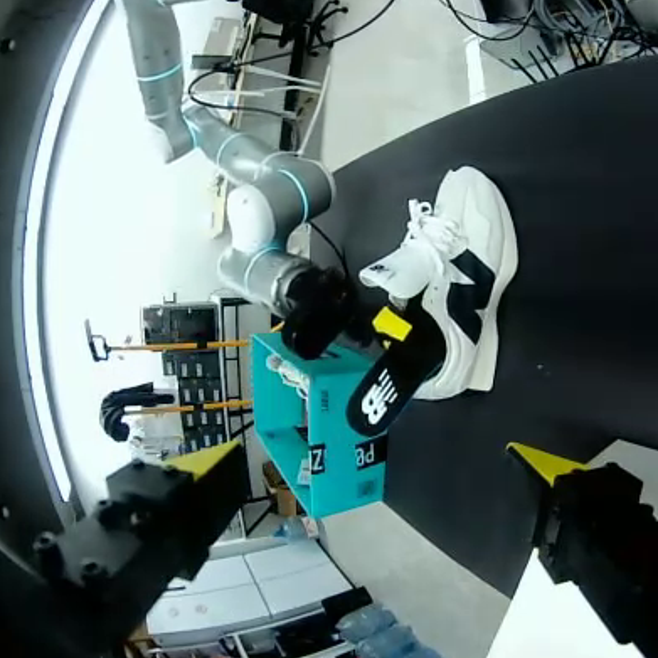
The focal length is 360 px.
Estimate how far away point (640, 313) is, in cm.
26.6
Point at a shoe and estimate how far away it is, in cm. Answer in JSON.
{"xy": [456, 256], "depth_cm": 38.8}
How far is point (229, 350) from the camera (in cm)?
320.5
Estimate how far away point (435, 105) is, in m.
1.53
